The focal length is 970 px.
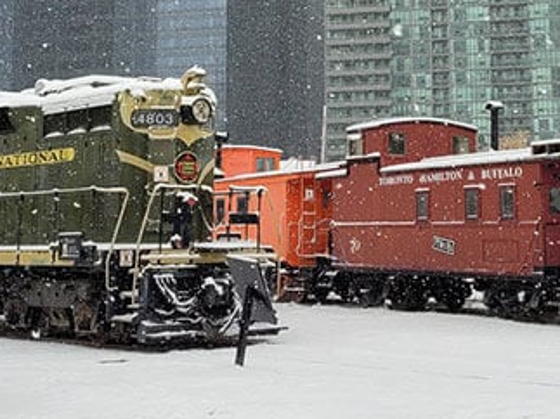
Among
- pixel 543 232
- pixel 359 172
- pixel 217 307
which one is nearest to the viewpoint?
pixel 217 307

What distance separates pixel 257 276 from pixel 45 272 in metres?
3.72

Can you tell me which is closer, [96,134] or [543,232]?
[96,134]

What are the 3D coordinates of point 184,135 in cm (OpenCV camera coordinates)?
(-155, -121, 1607)

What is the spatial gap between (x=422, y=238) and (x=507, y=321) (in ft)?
10.1

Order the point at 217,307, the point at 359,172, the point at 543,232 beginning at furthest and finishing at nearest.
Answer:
the point at 359,172, the point at 543,232, the point at 217,307

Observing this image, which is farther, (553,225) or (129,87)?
(553,225)

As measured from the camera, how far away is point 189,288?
15.6 meters

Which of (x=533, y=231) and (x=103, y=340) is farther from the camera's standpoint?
(x=533, y=231)

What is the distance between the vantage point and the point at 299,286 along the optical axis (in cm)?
2727

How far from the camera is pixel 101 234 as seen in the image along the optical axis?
15.9m

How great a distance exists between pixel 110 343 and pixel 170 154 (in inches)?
128

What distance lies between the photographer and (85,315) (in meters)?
16.3

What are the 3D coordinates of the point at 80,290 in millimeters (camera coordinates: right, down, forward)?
(-3203, 1282, 16235)

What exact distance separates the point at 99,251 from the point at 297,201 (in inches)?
484

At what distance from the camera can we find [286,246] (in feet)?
89.9

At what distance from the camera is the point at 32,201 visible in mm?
17252

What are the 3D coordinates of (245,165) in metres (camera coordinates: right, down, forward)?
(-1.03, -1.35, 29.67)

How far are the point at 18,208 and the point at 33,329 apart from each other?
2.13 meters

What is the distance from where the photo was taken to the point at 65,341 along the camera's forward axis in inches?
667

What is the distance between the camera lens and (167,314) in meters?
15.3

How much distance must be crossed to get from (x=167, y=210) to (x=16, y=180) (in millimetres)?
3602

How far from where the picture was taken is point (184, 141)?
16.1 metres
